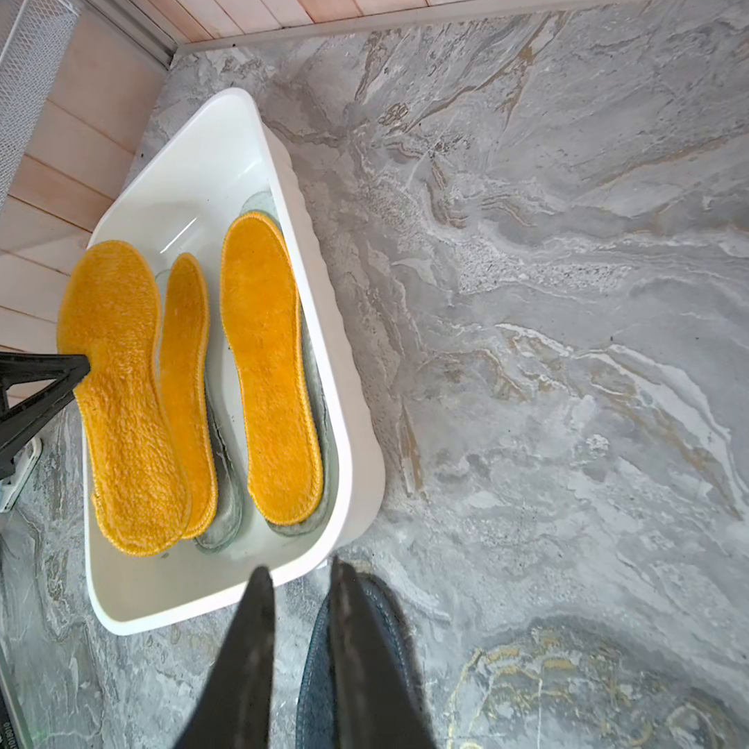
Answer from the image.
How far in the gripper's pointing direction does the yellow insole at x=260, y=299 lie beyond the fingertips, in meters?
0.273

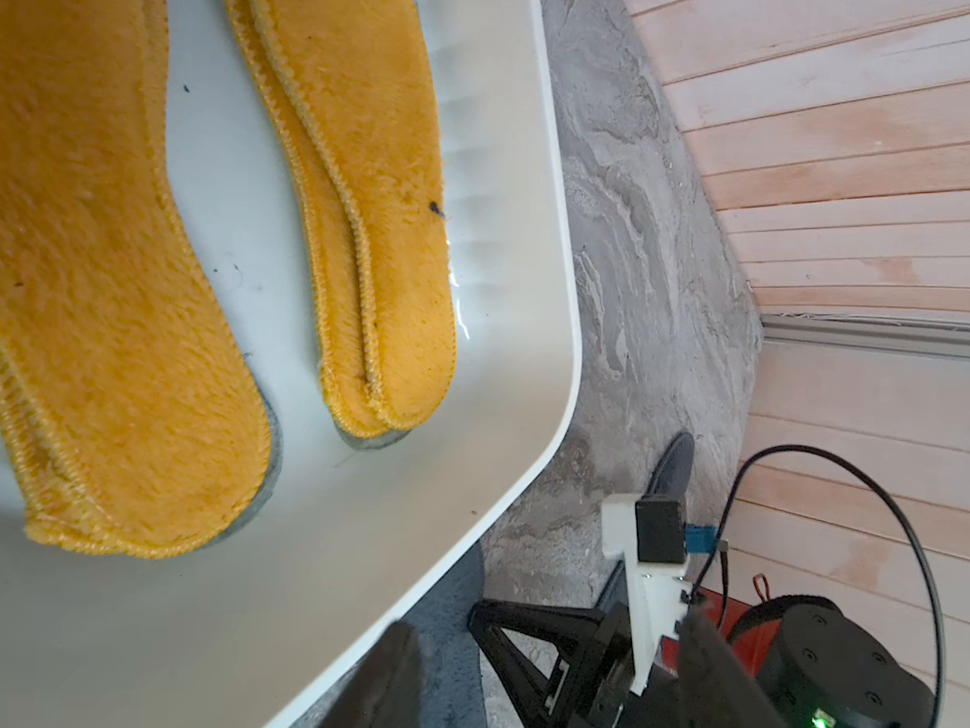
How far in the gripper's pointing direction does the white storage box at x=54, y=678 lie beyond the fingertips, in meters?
0.039

